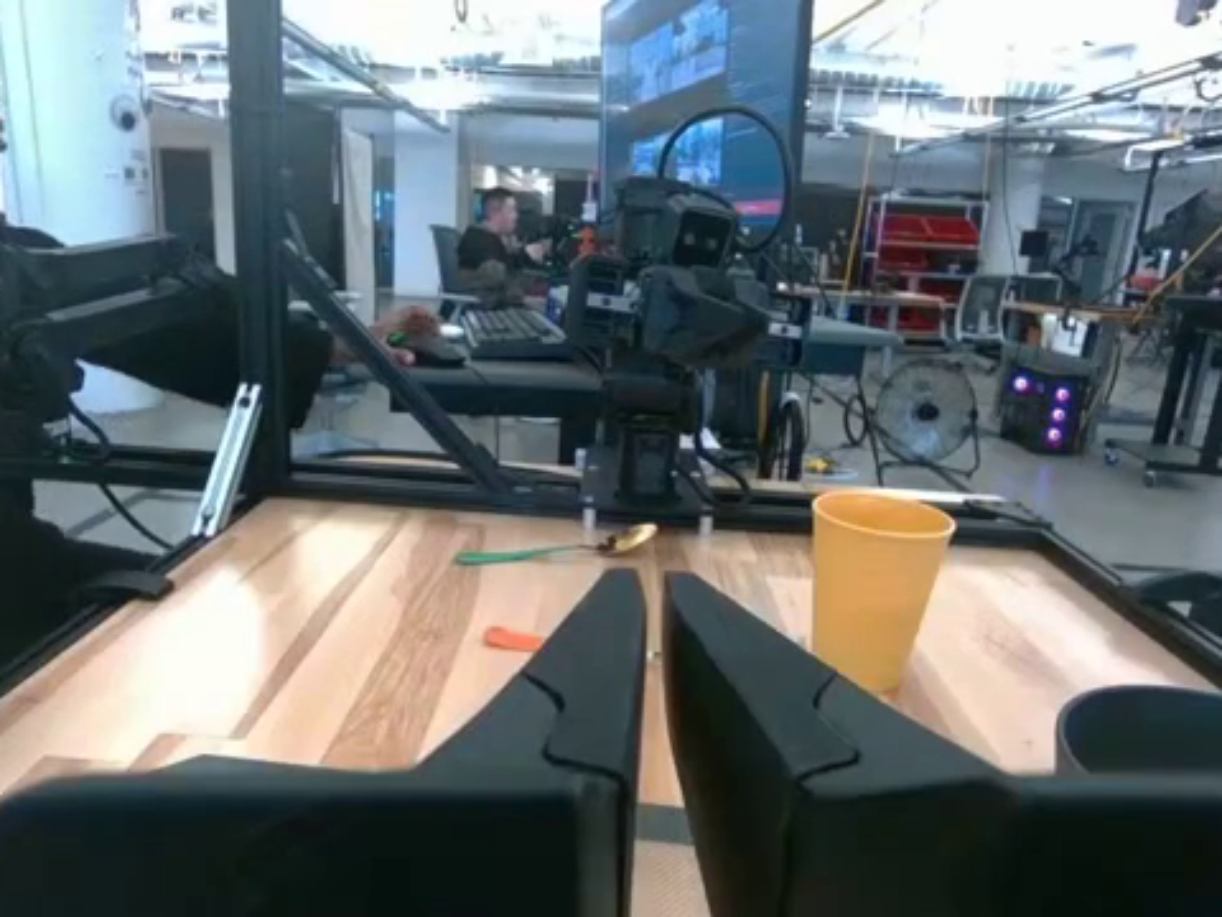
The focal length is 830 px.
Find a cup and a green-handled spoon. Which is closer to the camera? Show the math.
Cup: at (874, 564), depth ~ 47.1 cm
Green-handled spoon: at (474, 559), depth ~ 66.7 cm
Comparison: 47.1 < 66.7
Closer to the camera: cup
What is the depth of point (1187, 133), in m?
5.116
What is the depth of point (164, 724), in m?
0.425
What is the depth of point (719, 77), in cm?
108.8
